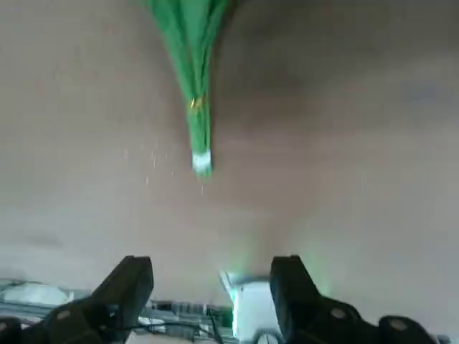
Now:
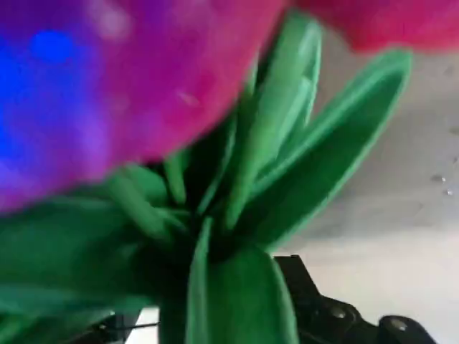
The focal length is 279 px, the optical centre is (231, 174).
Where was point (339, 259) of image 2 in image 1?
[301, 79]
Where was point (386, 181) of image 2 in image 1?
out of view
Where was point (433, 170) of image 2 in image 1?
out of view
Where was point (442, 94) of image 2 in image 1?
out of view
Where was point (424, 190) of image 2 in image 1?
out of view
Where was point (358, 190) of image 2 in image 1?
out of view
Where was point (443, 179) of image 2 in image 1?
out of view
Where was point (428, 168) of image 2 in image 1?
out of view
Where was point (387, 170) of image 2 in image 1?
out of view
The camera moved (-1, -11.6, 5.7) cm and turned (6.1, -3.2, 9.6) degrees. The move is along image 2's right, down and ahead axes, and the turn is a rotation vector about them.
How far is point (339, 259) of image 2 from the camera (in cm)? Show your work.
In image 1: (301, 79)
Lens distortion: small
With the camera's turn undone = (301, 79) rotated by (-6.1, 3.2, -9.6) degrees = (301, 99)
Disparity in y = 99 - 259 = -160 px
Pixels from centre = 99 - 174 = -75 px
Depth = (focal length * move down - pixels from centre * move ahead) / disparity = (279 * (-11.6) - (-75) * 5.7) / (-160) = (-3236.4 - (-427.5)) / (-160) = -2808.9 / (-160) = 17.6 cm
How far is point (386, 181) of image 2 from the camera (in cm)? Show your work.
In image 1: out of view, so can't triangulate
Estimated depth: about 12.5 cm
